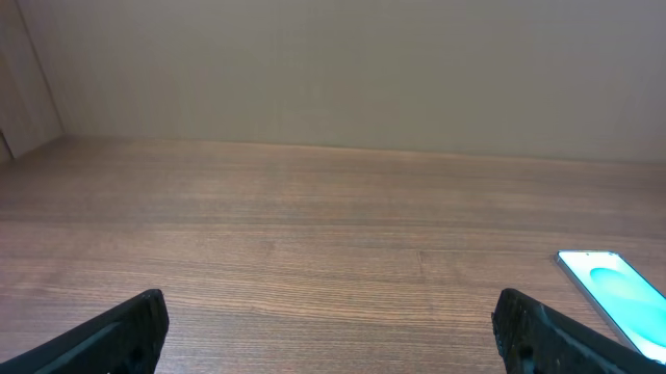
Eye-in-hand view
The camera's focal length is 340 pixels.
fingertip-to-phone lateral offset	right by 281 mm
